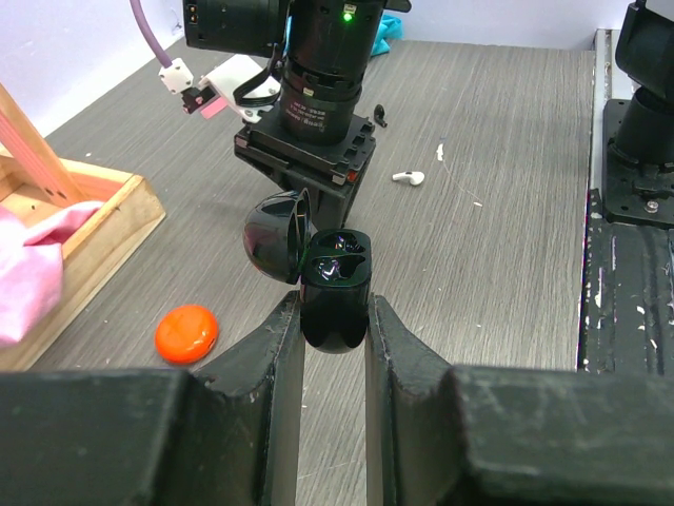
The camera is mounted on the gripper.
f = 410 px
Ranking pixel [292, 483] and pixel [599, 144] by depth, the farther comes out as pixel [599, 144].
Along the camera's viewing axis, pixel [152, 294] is 376 mm out.
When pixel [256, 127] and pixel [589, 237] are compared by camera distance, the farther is pixel [589, 237].
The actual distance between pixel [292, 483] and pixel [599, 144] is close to 477 mm.
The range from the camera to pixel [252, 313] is 350 mm.
